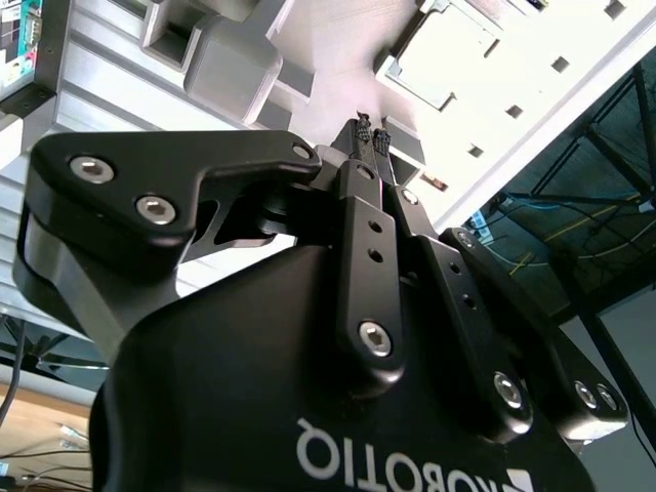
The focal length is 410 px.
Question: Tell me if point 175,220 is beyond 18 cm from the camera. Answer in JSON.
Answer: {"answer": false}

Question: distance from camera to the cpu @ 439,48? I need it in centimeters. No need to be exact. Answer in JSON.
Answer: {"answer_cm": 25}

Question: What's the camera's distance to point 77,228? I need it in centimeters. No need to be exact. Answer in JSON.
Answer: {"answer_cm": 7}

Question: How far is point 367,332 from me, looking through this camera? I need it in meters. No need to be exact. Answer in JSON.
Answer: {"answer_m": 0.07}

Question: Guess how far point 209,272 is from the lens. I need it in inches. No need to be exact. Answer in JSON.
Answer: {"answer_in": 17}

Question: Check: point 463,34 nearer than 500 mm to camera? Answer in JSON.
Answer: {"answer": true}

